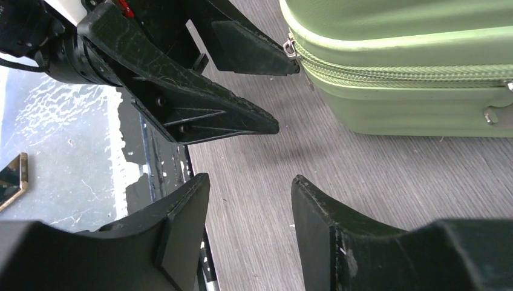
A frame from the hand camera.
1. Is the zip at (480, 76) less than 8 centimetres from where the fingers end? True or false?
False
2. teleop check: sideways distance from claw to the luggage at (406, 60)?
6 centimetres to the right
